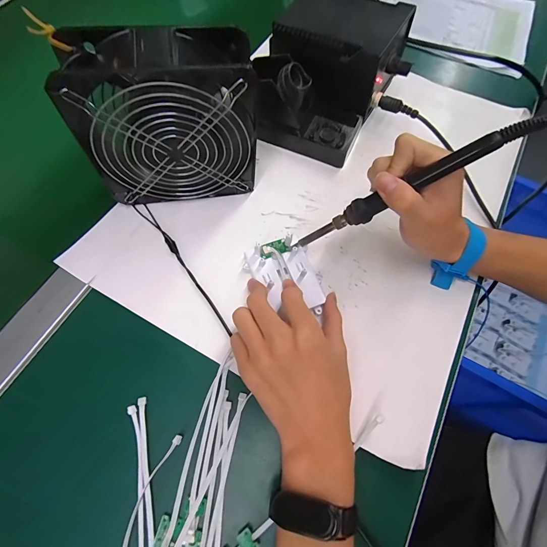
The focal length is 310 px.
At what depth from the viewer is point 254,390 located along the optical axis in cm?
24.6

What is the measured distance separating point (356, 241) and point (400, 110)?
0.181 metres

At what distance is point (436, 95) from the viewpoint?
1.492ft

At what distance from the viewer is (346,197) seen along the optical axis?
1.213ft

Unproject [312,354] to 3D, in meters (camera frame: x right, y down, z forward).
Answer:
(0.029, 0.061, 0.238)

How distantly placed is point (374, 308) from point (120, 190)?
287 mm

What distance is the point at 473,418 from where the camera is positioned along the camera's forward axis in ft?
2.137

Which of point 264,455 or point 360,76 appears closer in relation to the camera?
point 264,455

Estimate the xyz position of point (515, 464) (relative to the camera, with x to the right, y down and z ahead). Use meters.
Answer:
(0.288, 0.227, 0.373)

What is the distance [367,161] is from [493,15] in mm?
384

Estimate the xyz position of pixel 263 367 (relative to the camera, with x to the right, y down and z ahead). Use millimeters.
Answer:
(-8, 72, 243)

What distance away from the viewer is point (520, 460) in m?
0.375

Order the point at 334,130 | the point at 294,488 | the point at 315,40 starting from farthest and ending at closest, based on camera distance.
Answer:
the point at 334,130 → the point at 315,40 → the point at 294,488

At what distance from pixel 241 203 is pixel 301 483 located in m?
0.274

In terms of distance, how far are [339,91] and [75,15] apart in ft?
1.752

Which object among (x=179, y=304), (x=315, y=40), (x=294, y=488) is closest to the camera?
(x=294, y=488)

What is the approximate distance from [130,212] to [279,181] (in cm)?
17.1

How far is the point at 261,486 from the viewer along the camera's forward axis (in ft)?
0.839

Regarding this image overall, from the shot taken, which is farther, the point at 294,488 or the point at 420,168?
the point at 420,168

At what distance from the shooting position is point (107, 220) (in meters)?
0.334

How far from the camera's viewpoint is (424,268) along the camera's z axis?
335 mm

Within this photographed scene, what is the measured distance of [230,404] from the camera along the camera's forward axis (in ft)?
0.898

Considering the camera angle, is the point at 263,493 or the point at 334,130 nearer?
the point at 263,493
